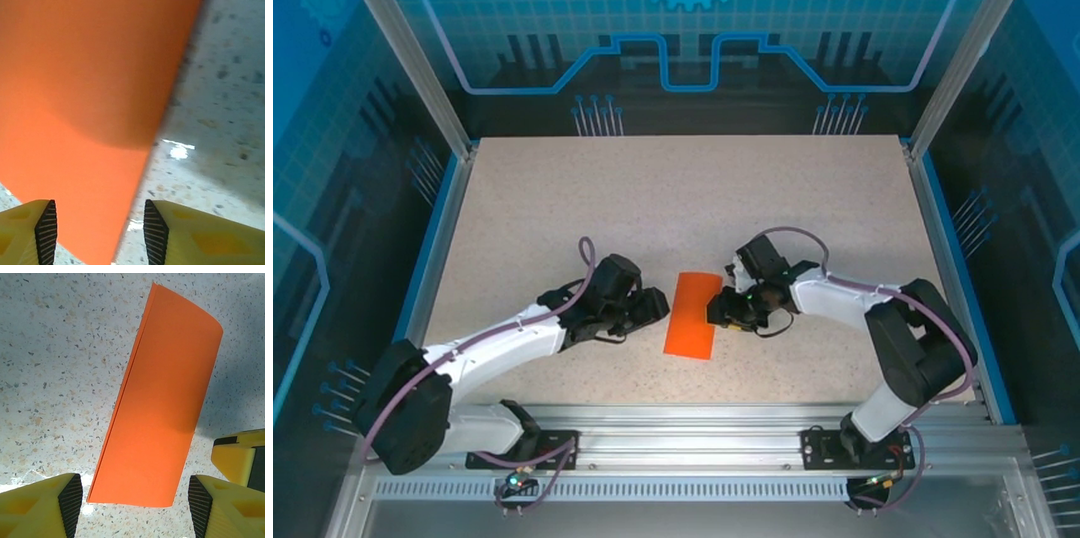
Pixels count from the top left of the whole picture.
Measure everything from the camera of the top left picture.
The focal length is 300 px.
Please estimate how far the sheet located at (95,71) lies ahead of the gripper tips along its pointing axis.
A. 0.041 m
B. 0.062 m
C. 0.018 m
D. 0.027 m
A.

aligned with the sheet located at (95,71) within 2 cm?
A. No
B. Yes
A.

